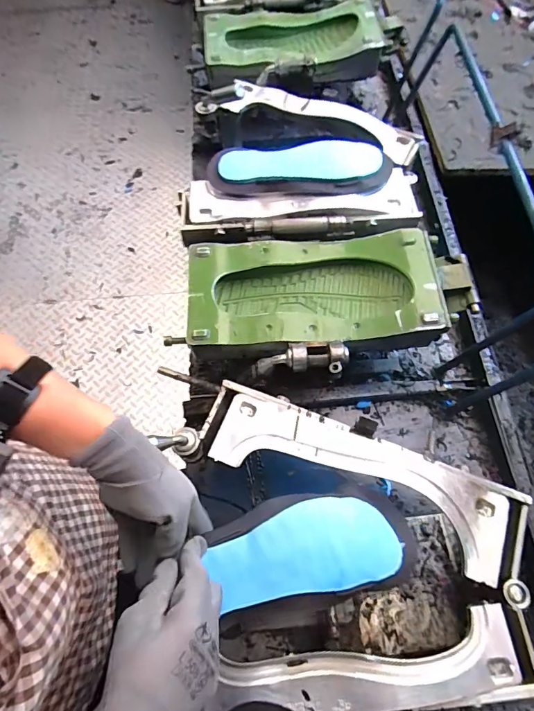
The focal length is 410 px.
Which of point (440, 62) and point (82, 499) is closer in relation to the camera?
point (82, 499)

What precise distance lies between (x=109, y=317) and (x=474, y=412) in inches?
49.66

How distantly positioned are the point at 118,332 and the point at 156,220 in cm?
50.4

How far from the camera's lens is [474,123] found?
35.65 inches

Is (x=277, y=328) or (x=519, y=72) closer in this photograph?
(x=277, y=328)

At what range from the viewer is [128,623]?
0.34 meters

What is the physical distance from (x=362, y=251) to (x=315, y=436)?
11.40 inches

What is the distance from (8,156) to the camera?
5.986 ft

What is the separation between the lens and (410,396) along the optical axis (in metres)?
0.67

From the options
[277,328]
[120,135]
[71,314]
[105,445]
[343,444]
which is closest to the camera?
[105,445]

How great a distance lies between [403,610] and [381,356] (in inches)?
14.74

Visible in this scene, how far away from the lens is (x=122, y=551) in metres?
0.43

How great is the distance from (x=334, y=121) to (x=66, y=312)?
1213 millimetres

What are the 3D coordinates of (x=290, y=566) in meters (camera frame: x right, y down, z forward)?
(0.024, 0.214, 0.414)

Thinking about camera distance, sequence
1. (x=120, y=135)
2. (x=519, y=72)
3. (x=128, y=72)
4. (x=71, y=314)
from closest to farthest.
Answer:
1. (x=519, y=72)
2. (x=71, y=314)
3. (x=120, y=135)
4. (x=128, y=72)

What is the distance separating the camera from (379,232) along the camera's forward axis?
24.47 inches

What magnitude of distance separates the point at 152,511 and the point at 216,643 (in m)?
0.12

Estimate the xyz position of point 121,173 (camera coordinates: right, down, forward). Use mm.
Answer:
(-627, -786, 1761)

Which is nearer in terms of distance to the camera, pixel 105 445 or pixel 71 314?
pixel 105 445

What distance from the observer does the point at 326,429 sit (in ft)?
1.65

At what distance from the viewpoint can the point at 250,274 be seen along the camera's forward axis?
0.61 metres

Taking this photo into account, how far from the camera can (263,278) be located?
2.052ft

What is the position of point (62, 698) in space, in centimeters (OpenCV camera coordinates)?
(-22.1, 37.2, 44.2)
